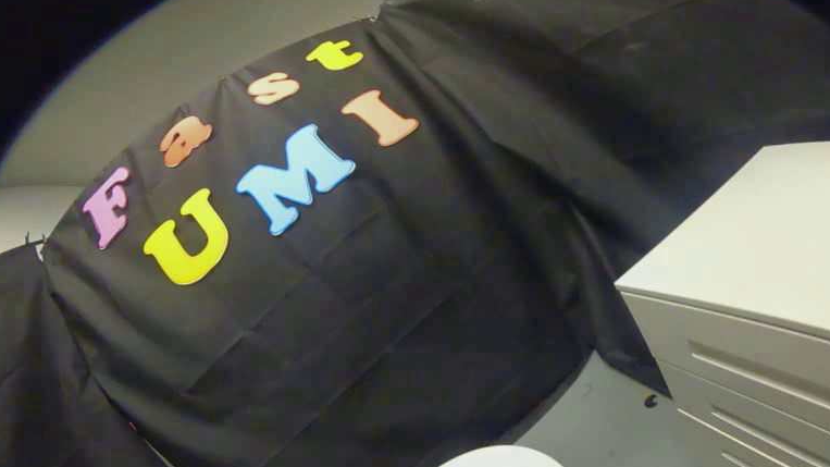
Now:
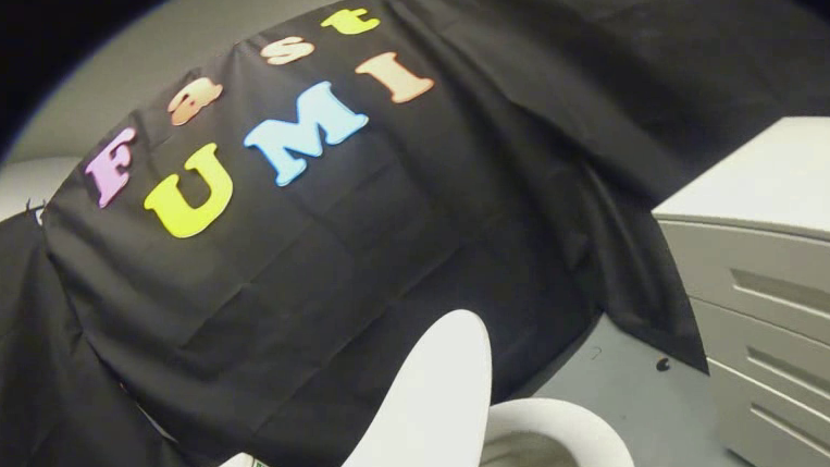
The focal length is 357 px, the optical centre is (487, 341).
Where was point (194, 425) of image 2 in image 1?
[202, 463]
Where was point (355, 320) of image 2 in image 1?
[352, 366]
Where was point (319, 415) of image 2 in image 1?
[322, 455]
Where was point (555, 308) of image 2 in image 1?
[546, 346]
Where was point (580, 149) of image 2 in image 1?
[562, 190]
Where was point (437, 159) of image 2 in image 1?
[425, 205]
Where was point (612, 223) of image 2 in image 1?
[598, 261]
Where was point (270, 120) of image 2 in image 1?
[260, 165]
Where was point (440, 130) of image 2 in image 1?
[426, 173]
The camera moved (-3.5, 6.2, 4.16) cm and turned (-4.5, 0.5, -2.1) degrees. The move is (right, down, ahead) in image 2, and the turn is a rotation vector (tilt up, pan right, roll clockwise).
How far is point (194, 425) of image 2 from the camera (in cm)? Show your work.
Match in image 1: (202, 463)
Lens distortion: too large to triangulate
Estimated depth ≈ 85.2 cm
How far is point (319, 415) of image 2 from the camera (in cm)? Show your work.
Match in image 1: (322, 455)
Lens distortion: too large to triangulate
Estimated depth ≈ 102.7 cm
